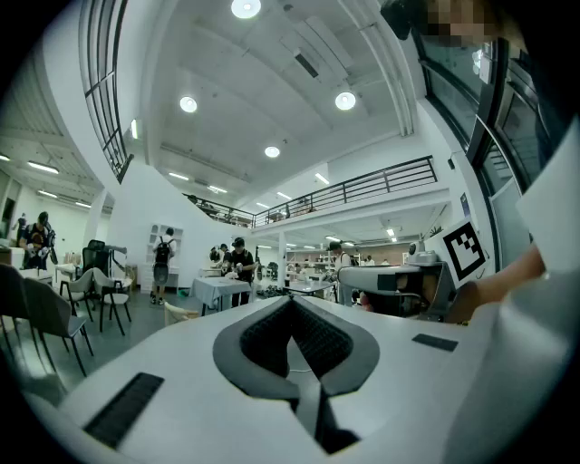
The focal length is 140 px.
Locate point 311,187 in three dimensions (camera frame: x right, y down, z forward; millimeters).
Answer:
(1300, -2633, 8100)

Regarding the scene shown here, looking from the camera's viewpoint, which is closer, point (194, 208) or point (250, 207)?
point (194, 208)

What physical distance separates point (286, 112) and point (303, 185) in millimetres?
4273

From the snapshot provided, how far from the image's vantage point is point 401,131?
3.184 m

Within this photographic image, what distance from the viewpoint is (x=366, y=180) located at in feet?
12.894

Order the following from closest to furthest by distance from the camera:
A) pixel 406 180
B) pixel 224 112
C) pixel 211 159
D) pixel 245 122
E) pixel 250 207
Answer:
pixel 406 180 < pixel 224 112 < pixel 245 122 < pixel 211 159 < pixel 250 207

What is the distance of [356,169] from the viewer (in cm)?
442.3

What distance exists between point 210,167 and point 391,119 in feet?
28.960

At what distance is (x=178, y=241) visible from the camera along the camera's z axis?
3.599 metres

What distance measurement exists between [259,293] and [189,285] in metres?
2.340

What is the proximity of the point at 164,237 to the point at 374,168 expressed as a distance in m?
6.394

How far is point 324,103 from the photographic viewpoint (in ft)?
12.089

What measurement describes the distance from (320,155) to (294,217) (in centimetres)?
287.9

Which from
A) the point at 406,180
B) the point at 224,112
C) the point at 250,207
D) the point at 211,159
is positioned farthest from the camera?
the point at 250,207

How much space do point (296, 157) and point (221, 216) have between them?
189.32 inches

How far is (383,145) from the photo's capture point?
3.770 metres

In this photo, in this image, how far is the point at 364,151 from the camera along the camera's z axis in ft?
13.923

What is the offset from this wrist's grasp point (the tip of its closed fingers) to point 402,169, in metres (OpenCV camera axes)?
(3.305, -1.832, 3.077)

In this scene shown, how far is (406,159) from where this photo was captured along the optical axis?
127.76 inches

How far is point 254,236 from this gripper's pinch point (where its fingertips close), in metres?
7.629

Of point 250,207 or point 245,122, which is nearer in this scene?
point 245,122

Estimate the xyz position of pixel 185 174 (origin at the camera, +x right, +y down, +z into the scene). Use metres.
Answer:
(-6.681, -3.586, 7.227)

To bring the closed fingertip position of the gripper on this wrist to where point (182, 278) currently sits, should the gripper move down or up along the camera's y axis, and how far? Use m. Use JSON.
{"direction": "down", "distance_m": 1.460}

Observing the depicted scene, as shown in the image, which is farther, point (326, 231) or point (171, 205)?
point (326, 231)

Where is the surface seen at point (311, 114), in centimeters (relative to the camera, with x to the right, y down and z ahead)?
(78.8, -426.8, 416.5)

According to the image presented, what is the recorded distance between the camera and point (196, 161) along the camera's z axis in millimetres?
6434

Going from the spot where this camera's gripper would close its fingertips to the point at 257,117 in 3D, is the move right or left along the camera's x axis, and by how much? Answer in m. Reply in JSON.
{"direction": "left", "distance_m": 1.228}
